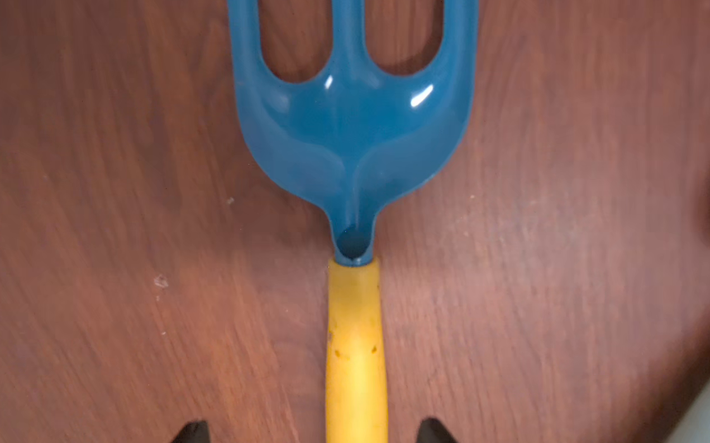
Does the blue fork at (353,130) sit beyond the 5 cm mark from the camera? yes
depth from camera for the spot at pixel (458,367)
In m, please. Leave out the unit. 0.154
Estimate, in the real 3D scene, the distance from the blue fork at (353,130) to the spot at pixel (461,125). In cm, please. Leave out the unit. 3.3
